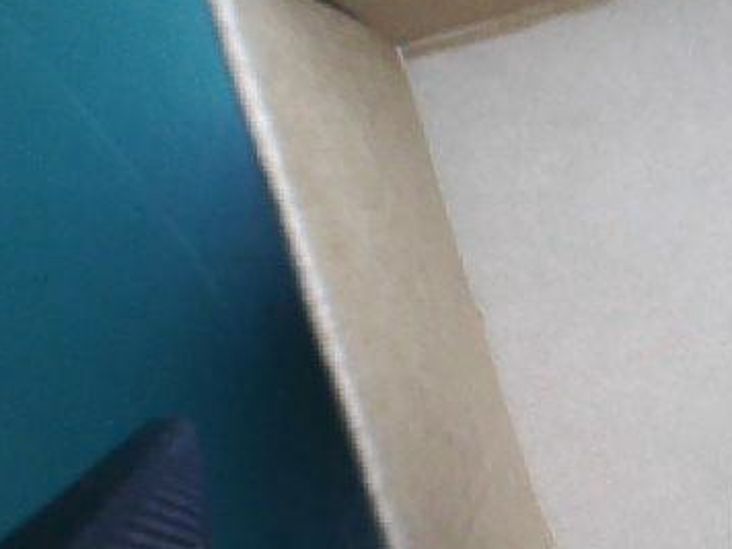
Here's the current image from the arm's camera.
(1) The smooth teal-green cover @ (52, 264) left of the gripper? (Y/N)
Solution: Y
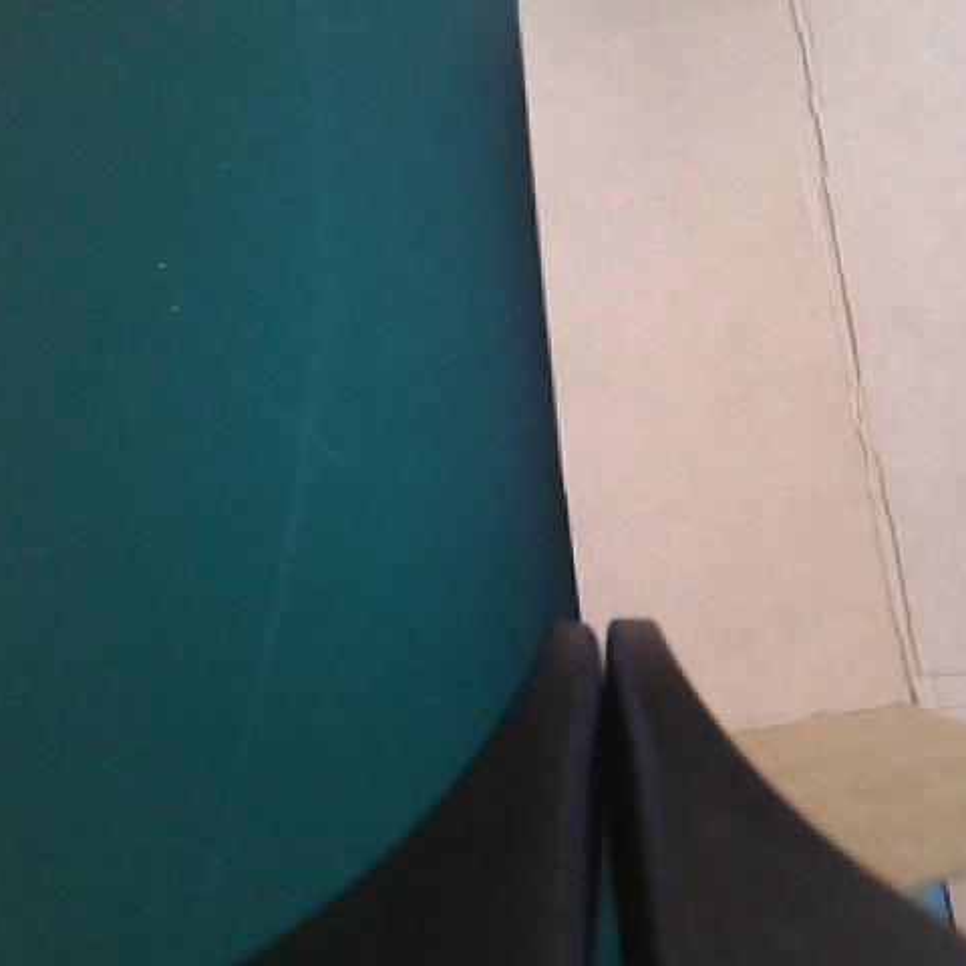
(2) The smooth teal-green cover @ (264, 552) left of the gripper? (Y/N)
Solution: Y
